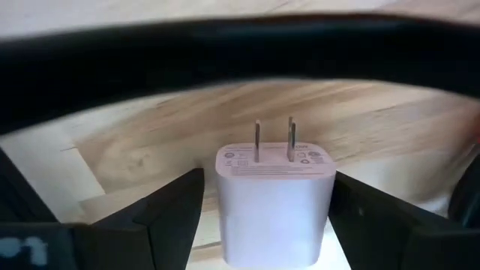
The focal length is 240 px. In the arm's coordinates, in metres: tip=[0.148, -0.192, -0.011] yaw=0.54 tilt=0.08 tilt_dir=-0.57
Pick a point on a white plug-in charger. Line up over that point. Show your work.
White plug-in charger: pixel (274, 201)
Where the gripper would land: (264, 179)
Offset right in the image ≈ 0.001 m
Offset up in the image ≈ 0.008 m (as if seen from straight overhead; perspective puts the point's pixel below the landing spot)
Image right, in the arm's axes = (cos(yaw), sin(yaw)) = (cos(0.54), sin(0.54)) = (0.858, 0.514)
Image up, in the arm's axes = (-sin(yaw), cos(yaw)) = (-0.514, 0.858)
Move = offset right · image right + offset up · image up = 0.001 · (0.858, 0.514) + 0.008 · (-0.514, 0.858) = (-0.003, 0.007) m
New position = tip + move = (0.148, -0.192) + (-0.003, 0.007) = (0.145, -0.185) m
Distance to move = √((-0.003)² + 0.007²) = 0.008 m
Lined up to begin with (within 0.02 m)? 0.008 < 0.02, so yes
